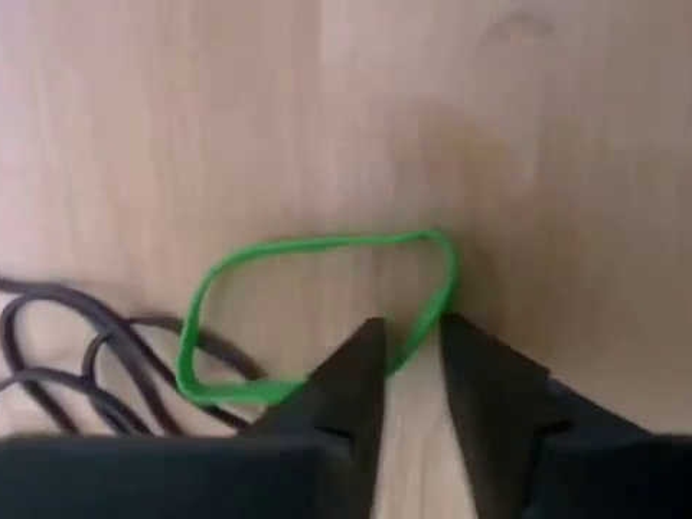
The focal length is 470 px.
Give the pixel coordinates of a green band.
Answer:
(316,309)

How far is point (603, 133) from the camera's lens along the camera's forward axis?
8.4cm

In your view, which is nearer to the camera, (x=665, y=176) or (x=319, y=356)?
(x=665, y=176)

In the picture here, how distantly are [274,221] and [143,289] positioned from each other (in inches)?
1.56

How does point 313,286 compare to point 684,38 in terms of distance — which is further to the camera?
point 313,286

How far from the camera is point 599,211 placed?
87 mm

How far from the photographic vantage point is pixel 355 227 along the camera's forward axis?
0.330 feet

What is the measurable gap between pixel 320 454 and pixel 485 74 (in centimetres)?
7.7

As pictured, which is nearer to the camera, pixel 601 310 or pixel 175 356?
pixel 601 310

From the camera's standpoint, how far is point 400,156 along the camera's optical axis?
0.310 ft

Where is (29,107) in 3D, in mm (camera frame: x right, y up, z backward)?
(-73, 35, -113)

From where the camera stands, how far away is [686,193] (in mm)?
83

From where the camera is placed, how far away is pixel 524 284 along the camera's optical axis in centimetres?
9.4

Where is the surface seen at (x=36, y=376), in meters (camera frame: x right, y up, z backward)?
(-0.084, -0.032, -0.131)

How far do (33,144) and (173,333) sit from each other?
0.182 ft

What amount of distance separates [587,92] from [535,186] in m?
0.019

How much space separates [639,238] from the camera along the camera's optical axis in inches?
3.41

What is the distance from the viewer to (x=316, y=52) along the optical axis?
0.094 metres
